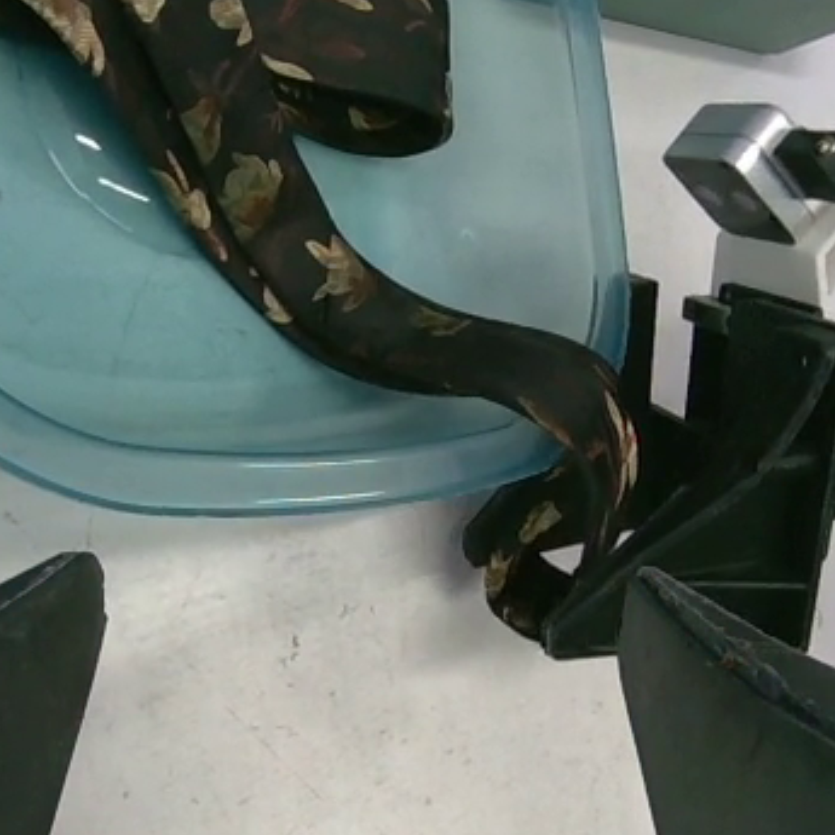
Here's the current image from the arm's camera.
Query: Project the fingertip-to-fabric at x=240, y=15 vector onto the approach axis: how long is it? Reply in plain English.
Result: Still 18.8 centimetres.
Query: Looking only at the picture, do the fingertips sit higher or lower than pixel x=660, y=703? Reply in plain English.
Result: In the picture, the fingertips appear higher than pixel x=660, y=703.
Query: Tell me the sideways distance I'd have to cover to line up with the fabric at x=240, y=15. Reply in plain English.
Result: Looks like 4.0 centimetres to the left.
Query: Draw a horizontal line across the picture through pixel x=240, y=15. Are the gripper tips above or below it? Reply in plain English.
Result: In the picture, the gripper tips are below pixel x=240, y=15.
